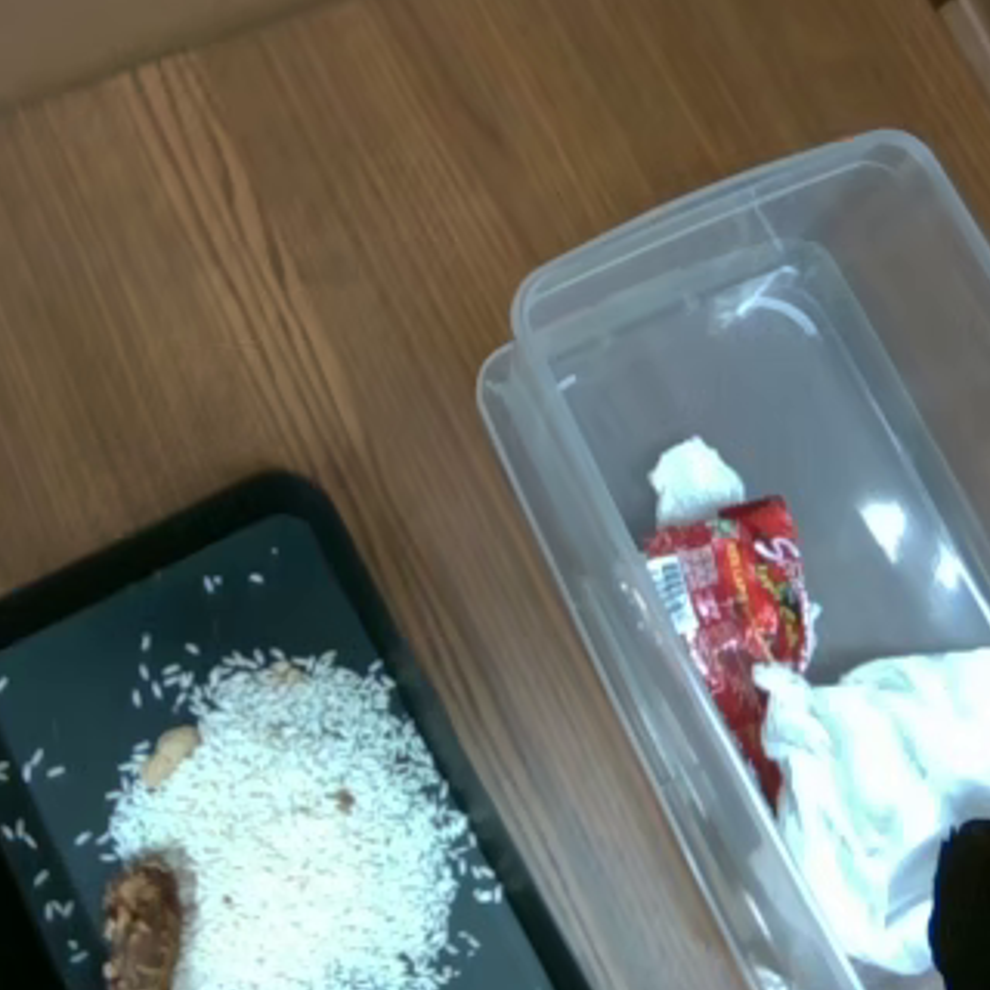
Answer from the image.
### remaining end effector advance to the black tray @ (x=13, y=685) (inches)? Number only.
10.1

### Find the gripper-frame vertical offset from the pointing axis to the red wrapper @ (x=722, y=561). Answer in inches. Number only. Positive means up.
-5.1

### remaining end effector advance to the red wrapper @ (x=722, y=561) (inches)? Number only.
11.3

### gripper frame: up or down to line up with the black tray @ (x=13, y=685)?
down

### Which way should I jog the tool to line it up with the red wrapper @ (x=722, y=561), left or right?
right

